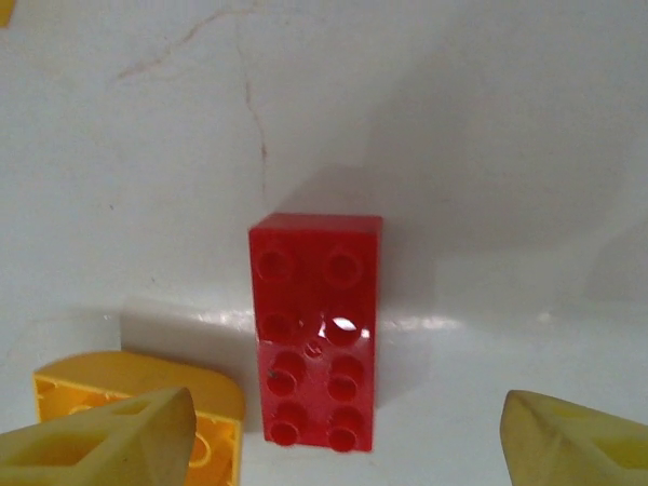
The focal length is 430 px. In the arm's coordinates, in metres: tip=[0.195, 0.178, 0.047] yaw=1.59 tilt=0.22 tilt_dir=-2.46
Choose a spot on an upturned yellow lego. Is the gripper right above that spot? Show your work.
Upturned yellow lego: at (142, 427)
Where the gripper would land: (356, 377)
Gap right in the image: about -0.033 m
Gap up in the image: about 0.010 m, after correcting for the viewing angle (in raw pixels, the point is below the landing spot)
Image right, in the arm's axes = (cos(yaw), sin(yaw)) = (cos(1.59), sin(1.59)) = (-0.019, 1.000)
Image up, in the arm's axes = (-sin(yaw), cos(yaw)) = (-1.000, -0.019)
Move = gap right * image right + gap up * image up = -0.033 * (-0.019, 1.000) + 0.010 * (-1.000, -0.019) = (-0.009, -0.033) m
Goal = tip + move = (0.195, 0.178) + (-0.009, -0.033) = (0.186, 0.145) m
Distance to move = sqrt((-0.009)^2 + (-0.033)^2) = 0.034 m
Lined up (within 0.02 m)? 0.034 >= 0.02, so no
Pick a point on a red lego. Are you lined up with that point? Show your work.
Red lego: at (316, 329)
Where the gripper would land: (356, 377)
Gap right in the image: about -0.010 m
Gap up in the image: about 0.011 m
Image right, in the arm's axes = (cos(yaw), sin(yaw)) = (cos(1.59), sin(1.59)) = (-0.019, 1.000)
Image up, in the arm's axes = (-sin(yaw), cos(yaw)) = (-1.000, -0.019)
Move = gap right * image right + gap up * image up = -0.010 * (-0.019, 1.000) + 0.011 * (-1.000, -0.019) = (-0.011, -0.010) m
Goal = tip + move = (0.195, 0.178) + (-0.011, -0.010) = (0.184, 0.168) m
Distance to move = sqrt((-0.011)^2 + (-0.010)^2) = 0.015 m
Lined up (within 0.02 m)? 0.015 < 0.02, so yes
